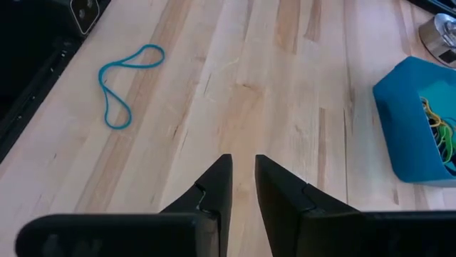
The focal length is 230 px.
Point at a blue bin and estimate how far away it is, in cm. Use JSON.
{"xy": [404, 118], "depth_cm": 32.9}
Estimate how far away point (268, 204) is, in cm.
8.7
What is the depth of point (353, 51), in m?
0.42
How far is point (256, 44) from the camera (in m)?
0.35
